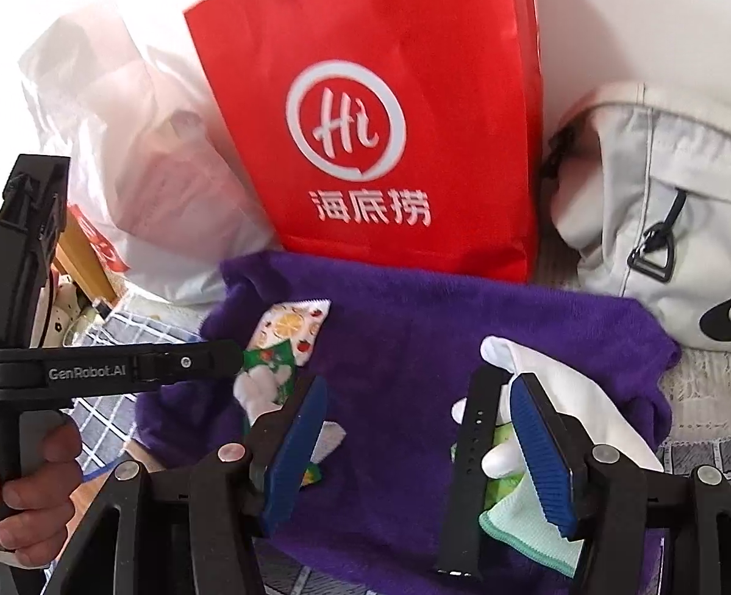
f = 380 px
The camera depth at the spot at pixel x=256, y=118 is 0.25 m.
Between the spot at pixel x=618, y=36 and the spot at pixel x=587, y=265, the distance is 0.20 m.
The z-distance from the camera to the spot at pixel x=482, y=262 is 0.26 m.
The camera sees the spot at pixel x=587, y=265 at a depth of 0.26 m.
